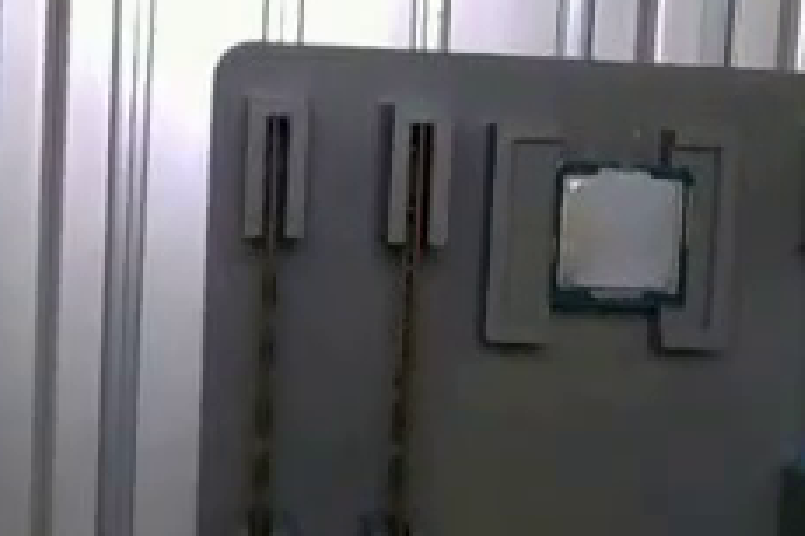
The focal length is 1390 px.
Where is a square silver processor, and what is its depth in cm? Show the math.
Pixel: (624, 211)
Opposite edges: (617, 305), (624, 168)
Size in pixels = √((624 - 617)² + (305 - 168)²) = 137 px
True size ≈ 3.6 cm
Depth = focal length × true size / size in pixels = 1390 × 3.6 / 137 = 36.5 cm
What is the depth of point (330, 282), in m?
0.36
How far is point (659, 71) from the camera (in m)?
0.37
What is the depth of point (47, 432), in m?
0.37
